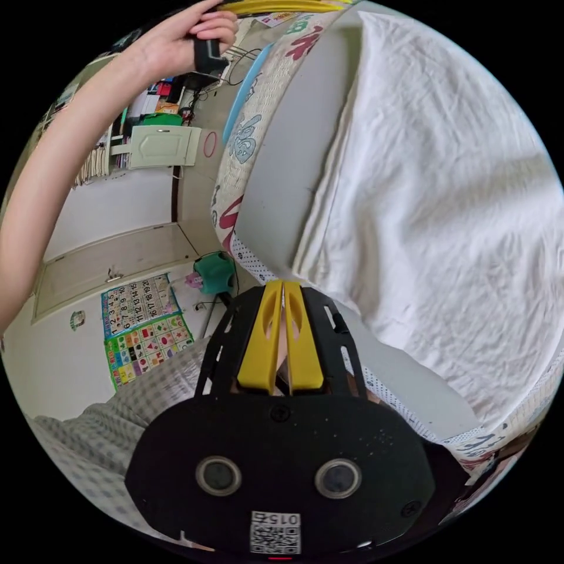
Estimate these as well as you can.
<question>Compute the depth of the spot at x=221, y=269 in camera coordinates.</question>
<answer>Close to 1.65 m.</answer>
<question>Taking 3 m as the threshold, is the spot at x=180, y=258 beyond it from the camera?</question>
<answer>no</answer>
<question>Looking from the camera, how much further away is the spot at x=150, y=339 than the spot at x=335, y=419?</question>
<answer>My estimate is 1.25 m.</answer>
<question>So which is further, the spot at x=247, y=351 or the spot at x=144, y=301?</question>
<answer>The spot at x=144, y=301 is the farther one.</answer>
